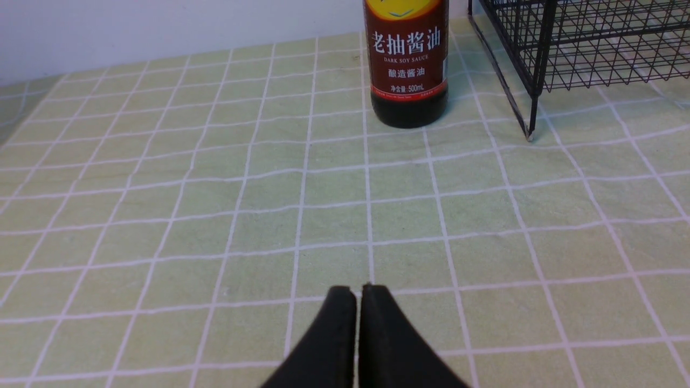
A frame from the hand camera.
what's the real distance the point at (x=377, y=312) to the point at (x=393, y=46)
29.5 cm
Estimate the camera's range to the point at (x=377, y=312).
9.8 cm
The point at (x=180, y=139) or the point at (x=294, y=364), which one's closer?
the point at (x=294, y=364)
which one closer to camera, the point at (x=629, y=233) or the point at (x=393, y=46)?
the point at (x=629, y=233)
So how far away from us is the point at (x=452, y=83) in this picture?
44.7 cm
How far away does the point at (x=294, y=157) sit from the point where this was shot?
39.3 cm
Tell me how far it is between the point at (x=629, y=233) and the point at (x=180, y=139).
35.4 cm
